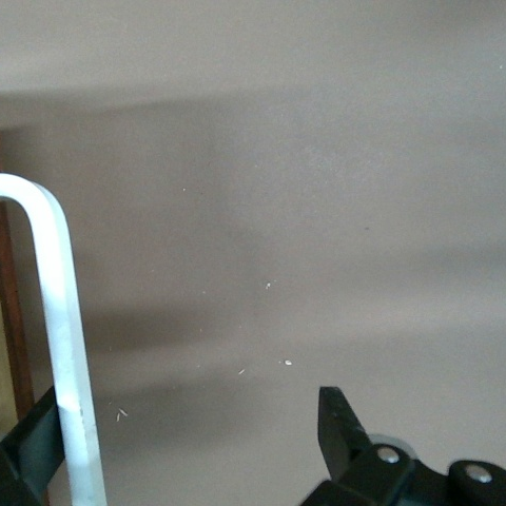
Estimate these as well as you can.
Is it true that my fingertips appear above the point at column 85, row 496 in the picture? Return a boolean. True
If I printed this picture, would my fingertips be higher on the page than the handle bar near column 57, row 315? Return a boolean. False
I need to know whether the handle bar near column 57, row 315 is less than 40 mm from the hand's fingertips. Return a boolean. False
